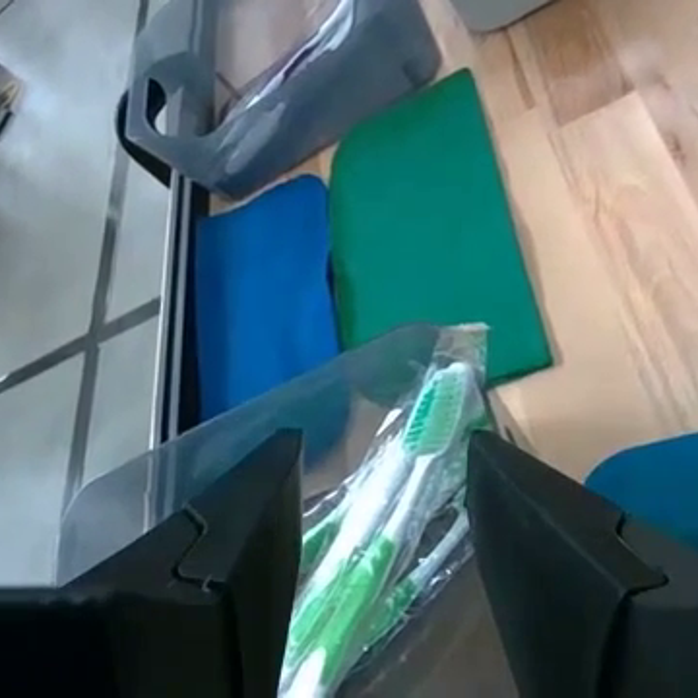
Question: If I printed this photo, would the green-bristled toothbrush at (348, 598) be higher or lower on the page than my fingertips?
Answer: Lower

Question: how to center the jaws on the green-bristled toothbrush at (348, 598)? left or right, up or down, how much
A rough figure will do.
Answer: Left 1 cm and down 10 cm

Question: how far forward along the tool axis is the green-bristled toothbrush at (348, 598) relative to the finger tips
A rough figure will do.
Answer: ~8 cm

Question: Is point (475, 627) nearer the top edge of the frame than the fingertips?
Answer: No

